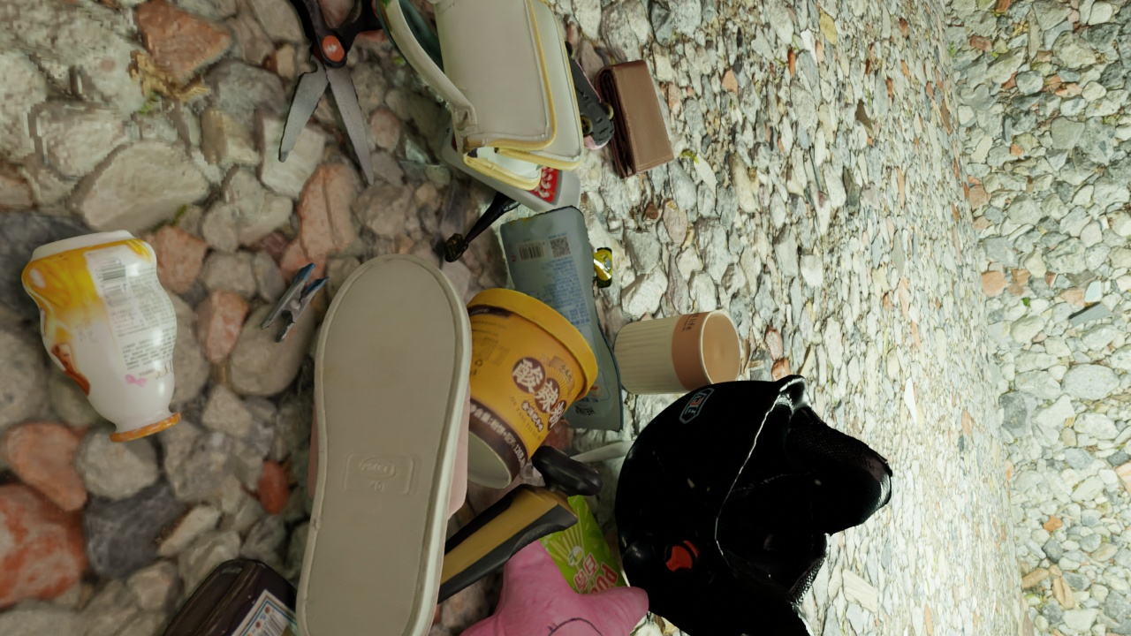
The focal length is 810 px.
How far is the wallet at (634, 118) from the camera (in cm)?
90.0
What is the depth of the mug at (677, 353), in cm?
84.9
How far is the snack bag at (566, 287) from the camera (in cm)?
69.2
